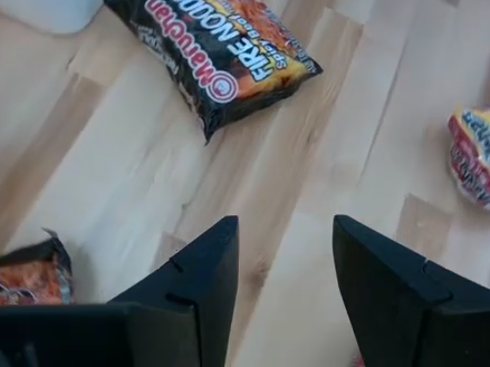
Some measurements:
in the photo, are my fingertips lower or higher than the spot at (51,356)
higher
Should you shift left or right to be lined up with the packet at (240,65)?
left
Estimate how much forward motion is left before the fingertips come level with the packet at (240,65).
18.0 centimeters
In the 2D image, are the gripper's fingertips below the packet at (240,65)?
yes
